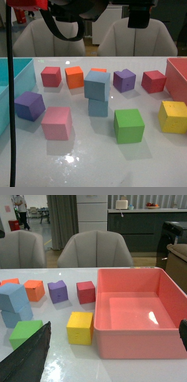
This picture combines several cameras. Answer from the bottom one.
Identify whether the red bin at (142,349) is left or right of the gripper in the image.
right
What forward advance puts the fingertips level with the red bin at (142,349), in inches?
6.2 in
